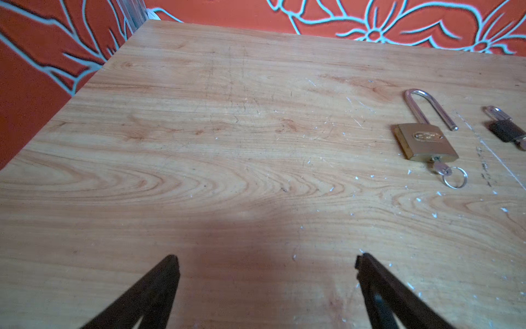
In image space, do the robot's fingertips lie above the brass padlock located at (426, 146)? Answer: no
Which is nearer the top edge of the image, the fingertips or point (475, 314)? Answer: the fingertips
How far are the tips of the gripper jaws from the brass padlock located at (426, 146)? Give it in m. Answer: 0.231 m
